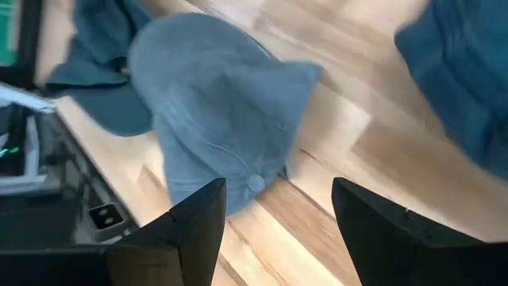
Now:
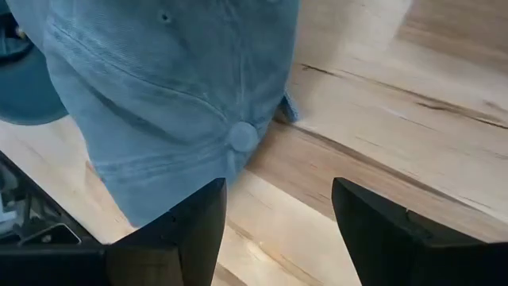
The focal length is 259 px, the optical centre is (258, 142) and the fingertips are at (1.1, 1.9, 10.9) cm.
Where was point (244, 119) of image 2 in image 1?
[259, 172]
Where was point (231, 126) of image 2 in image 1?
[250, 175]
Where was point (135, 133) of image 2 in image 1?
[193, 165]
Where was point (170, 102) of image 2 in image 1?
[218, 152]
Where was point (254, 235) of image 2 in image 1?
[250, 241]
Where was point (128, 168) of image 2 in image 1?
[187, 186]
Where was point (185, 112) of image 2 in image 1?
[225, 159]
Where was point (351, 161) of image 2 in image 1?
[316, 211]
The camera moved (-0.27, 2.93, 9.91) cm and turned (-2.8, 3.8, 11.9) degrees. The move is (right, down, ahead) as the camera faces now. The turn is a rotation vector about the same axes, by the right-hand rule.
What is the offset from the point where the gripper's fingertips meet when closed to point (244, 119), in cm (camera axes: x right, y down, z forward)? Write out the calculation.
In image 1: (259, 172)
Lens distortion: small
Corrected for the turn = (259, 172) rotated by (2.8, -3.8, -11.9) degrees = (247, 160)
Disparity in y = 160 - 119 = 41 px
Pixels from centre = 160 - 142 = 18 px
Depth = (focal length · move down - pixels from centre · move ahead) / disparity = (259 · 2.93 - 18 · 9.91) / 41 = (758.87 - 178.38) / 41 = 580.49 / 41 = 14.2 cm
Right of the camera = (x - centre x) · depth / focal length = (244 - 258) · 14.2 / 259 = -0.8 cm
Down from the camera = (y - centre y) · depth / focal length = (119 - 142) · 14.2 / 259 = -1.3 cm
From the fingertips = (right, down, depth) - fingertips = (-0.8, -1.3, 14.2) - (1.1, 1.9, 10.9) = (-1.9, -3.2, 3.3) cm
Between the fingers? no
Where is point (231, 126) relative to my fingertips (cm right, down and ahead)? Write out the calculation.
In image 1: (250, 175)
Lens distortion: small
Corrected for the turn = (250, 175) rotated by (2.8, -3.8, -11.9) degrees = (239, 165)
Disparity in y = 165 - 126 = 39 px
Pixels from centre = 165 - 142 = 23 px
Depth = (focal length · move down - pixels from centre · move ahead) / disparity = (259 · 2.93 - 23 · 9.91) / 39 = (758.87 - 227.93) / 39 = 530.94 / 39 = 13.6 cm
Right of the camera = (x - centre x) · depth / focal length = (231 - 258) · 13.6 / 259 = -1.4 cm
Down from the camera = (y - centre y) · depth / focal length = (126 - 142) · 13.6 / 259 = -0.8 cm
From the fingertips = (right, down, depth) - fingertips = (-1.4, -0.8, 13.6) - (1.1, 1.9, 10.9) = (-2.5, -2.7, 2.7) cm
Between the fingers? no
